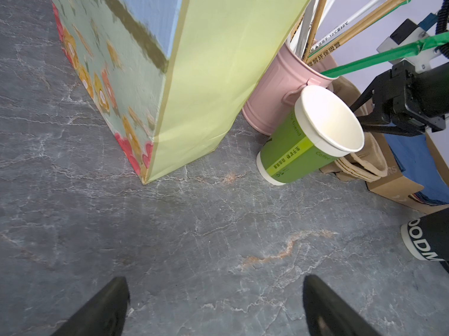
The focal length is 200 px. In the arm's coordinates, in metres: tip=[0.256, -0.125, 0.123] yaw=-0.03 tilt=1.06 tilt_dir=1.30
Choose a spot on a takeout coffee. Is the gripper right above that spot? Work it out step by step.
Takeout coffee: at (447, 238)
Spot straight below the gripper: (161, 298)
Gap right in the image ≈ 0.410 m
Gap up in the image ≈ 0.075 m
Image right, in the arm's axes = (cos(yaw), sin(yaw)) = (cos(-0.03), sin(-0.03)) = (1.000, -0.030)
Image up, in the arm's axes = (-sin(yaw), cos(yaw)) = (0.030, 1.000)
Move = gap right * image right + gap up * image up = 0.410 * (1.000, -0.030) + 0.075 * (0.030, 1.000) = (0.412, 0.063) m
Target = tip + move = (0.256, -0.125) + (0.412, 0.063) = (0.668, -0.062) m
Distance to move = sqrt(0.412^2 + 0.063^2) = 0.417 m
Lined up (within 0.02 m)? 0.417 >= 0.02, so no
